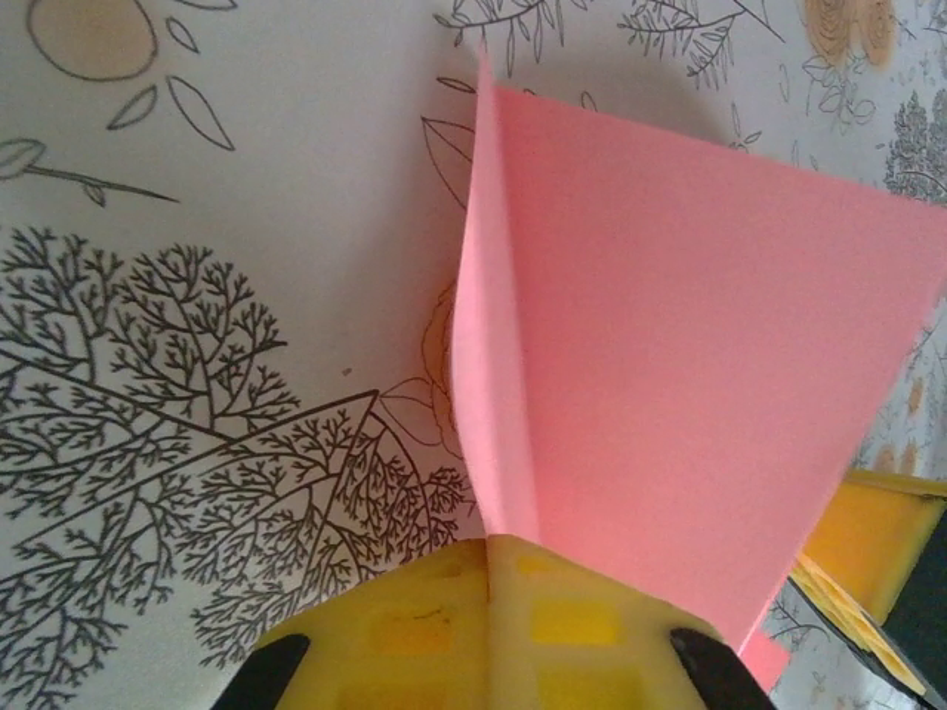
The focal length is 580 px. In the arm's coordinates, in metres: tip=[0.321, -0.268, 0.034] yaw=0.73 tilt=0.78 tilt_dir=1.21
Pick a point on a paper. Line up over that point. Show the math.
Paper: pixel (715, 343)
Going straight down, the gripper lands at: (428, 534)
Gap right in the picture ≈ 0.051 m
Gap up in the picture ≈ 0.033 m
Picture right, in the arm's axes = (cos(yaw), sin(yaw)) = (cos(0.73), sin(0.73)) = (0.745, 0.667)
Picture up, in the arm's axes = (-sin(yaw), cos(yaw)) = (-0.667, 0.745)
Move = gap right × picture right + gap up × picture up = 0.051 × (0.745, 0.667) + 0.033 × (-0.667, 0.745) = (0.016, 0.059) m
New position = tip + move = (0.321, -0.268) + (0.016, 0.059) = (0.337, -0.209) m
Distance to move = √(0.016² + 0.059²) = 0.061 m
Lined up before moving (within 0.02 m)? 0.061 ≥ 0.02, so no
